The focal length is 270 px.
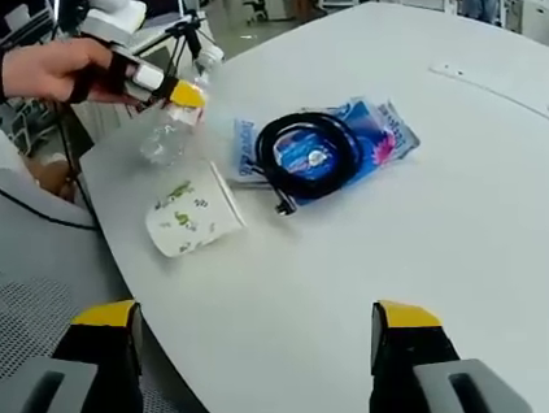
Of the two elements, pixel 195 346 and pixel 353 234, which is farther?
pixel 353 234

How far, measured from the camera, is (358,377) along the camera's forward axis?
16.0 cm

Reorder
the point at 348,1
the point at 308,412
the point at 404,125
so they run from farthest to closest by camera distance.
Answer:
the point at 348,1, the point at 404,125, the point at 308,412

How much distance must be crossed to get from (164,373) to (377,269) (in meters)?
0.198

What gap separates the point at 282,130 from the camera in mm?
280

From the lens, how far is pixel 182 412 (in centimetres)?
16.5

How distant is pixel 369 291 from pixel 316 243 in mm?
65

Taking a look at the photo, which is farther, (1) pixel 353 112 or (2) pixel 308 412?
(1) pixel 353 112

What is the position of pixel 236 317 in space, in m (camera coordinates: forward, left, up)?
(0.209, 0.029, -0.091)

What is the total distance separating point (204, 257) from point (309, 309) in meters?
0.112

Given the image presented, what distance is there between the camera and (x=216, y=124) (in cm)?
40.8

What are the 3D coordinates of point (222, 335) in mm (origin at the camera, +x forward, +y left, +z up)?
(201, 39, -105)

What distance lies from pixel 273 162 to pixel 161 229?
119 mm

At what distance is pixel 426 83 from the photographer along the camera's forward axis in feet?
1.224

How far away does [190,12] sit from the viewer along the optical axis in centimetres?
47.0

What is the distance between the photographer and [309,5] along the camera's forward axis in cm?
280.2

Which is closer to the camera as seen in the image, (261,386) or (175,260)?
(261,386)

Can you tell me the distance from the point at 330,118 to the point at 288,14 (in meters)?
4.079

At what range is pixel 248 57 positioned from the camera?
590mm

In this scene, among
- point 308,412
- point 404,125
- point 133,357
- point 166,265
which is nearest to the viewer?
point 133,357

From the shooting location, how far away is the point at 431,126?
30.6 centimetres

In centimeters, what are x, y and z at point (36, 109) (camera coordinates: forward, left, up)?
(275.1, 352.8, 138.2)

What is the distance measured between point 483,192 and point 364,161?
140 mm
